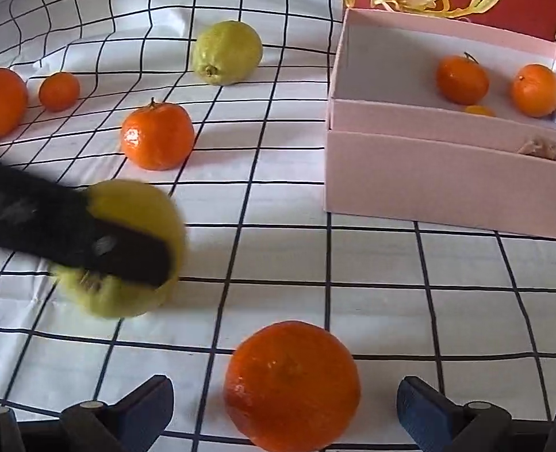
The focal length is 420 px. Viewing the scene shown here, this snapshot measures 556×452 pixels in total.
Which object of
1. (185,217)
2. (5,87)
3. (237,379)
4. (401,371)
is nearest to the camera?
(237,379)

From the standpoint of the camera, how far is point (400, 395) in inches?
5.27

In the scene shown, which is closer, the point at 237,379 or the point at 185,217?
the point at 237,379

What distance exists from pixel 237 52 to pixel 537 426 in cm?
34.3

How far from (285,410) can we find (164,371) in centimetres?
6.7

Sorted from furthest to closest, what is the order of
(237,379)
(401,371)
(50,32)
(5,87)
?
(50,32)
(5,87)
(401,371)
(237,379)

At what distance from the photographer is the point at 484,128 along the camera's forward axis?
18.4 centimetres

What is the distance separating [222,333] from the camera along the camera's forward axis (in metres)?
0.180

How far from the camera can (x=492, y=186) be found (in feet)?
0.658

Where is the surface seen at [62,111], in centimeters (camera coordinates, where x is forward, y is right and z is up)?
(37.7, -21.1, 11.8)

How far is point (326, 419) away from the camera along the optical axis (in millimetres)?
123

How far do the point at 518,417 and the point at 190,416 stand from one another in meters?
0.132

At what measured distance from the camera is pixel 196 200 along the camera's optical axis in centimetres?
25.0

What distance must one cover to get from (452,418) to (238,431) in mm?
88

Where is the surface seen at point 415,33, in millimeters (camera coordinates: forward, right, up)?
(330, 116, 168)

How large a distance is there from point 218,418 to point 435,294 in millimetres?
113

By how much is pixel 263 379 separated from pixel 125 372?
7.3 centimetres

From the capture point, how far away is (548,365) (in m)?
0.156

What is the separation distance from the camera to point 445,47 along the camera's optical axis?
1.085ft

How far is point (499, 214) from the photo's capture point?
211 millimetres

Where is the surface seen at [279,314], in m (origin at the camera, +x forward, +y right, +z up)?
(0.187, 0.001, -0.039)

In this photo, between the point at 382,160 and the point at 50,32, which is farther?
the point at 50,32
